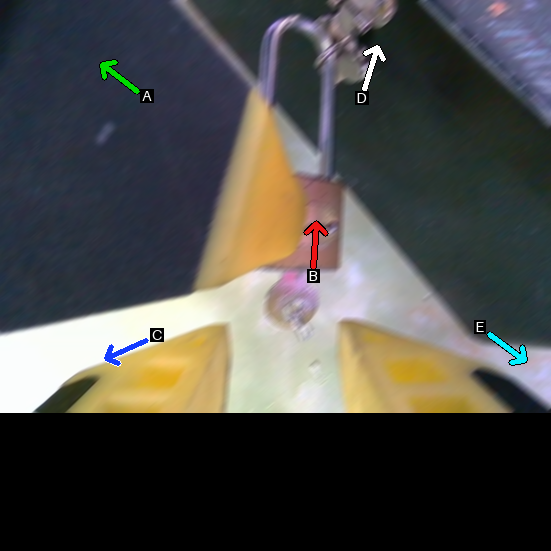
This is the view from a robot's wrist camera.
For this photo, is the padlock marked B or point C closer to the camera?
The padlock marked B.
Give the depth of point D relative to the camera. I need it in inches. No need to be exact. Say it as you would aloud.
Four inches.
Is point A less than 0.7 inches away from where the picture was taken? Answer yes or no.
No.
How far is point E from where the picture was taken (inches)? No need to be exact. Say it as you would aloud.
Five inches.
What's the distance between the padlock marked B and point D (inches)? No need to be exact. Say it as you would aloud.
Two inches.
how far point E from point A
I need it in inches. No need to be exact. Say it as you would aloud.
Seven inches.
